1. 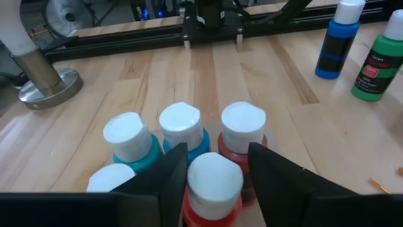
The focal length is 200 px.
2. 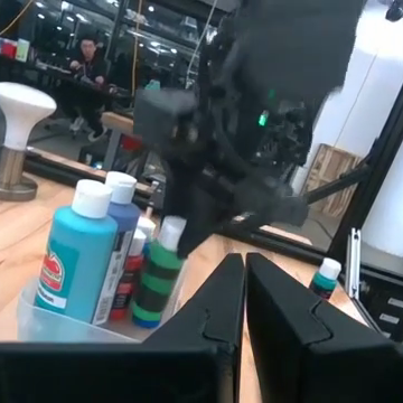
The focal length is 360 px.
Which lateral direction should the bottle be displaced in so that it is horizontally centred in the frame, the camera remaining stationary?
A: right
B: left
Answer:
A
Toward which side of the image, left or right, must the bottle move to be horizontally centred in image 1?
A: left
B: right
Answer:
A
